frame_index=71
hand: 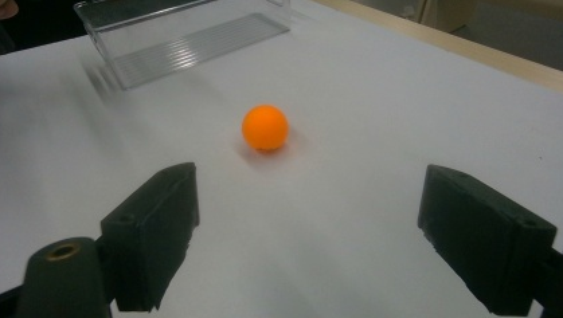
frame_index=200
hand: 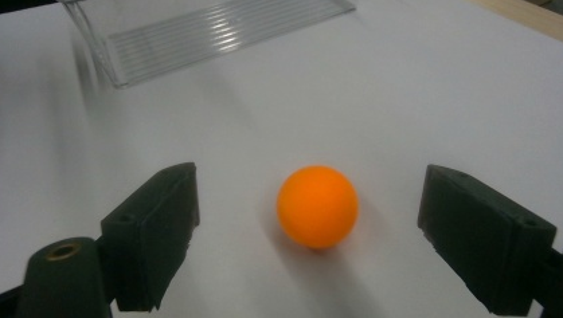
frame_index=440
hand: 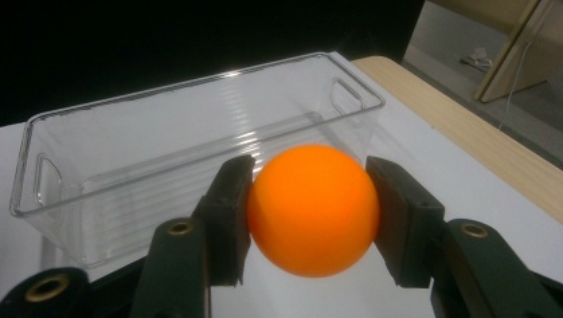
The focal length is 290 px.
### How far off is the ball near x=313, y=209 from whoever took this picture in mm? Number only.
66

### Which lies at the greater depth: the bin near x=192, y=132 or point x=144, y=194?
bin near x=192, y=132

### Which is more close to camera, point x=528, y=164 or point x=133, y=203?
point x=133, y=203

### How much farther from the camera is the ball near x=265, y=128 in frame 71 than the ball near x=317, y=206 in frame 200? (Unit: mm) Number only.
108

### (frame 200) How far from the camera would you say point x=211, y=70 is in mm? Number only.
253

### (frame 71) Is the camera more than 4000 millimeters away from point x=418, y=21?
No

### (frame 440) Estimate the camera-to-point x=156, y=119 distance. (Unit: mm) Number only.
259

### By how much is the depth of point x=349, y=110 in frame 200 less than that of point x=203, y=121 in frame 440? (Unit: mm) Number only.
65

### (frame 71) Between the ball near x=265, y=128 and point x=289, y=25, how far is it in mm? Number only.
262

